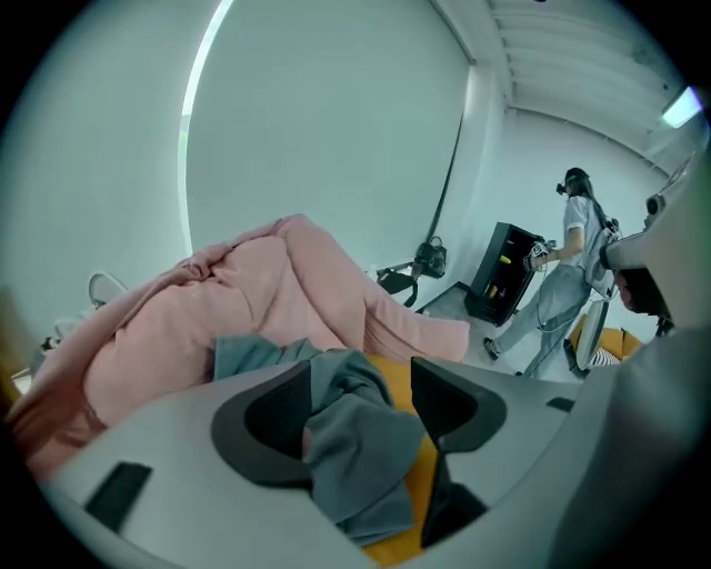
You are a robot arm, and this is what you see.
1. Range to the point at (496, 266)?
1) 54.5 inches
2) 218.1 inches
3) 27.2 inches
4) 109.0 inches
1)
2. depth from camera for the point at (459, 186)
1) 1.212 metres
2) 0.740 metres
1)
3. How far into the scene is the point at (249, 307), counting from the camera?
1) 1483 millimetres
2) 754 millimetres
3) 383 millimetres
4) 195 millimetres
4)
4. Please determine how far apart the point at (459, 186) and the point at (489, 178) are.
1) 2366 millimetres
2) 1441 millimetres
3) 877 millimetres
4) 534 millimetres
4)
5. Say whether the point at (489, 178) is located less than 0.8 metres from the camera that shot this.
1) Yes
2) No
2)
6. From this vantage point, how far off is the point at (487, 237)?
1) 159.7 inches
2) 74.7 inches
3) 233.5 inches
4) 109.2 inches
2)
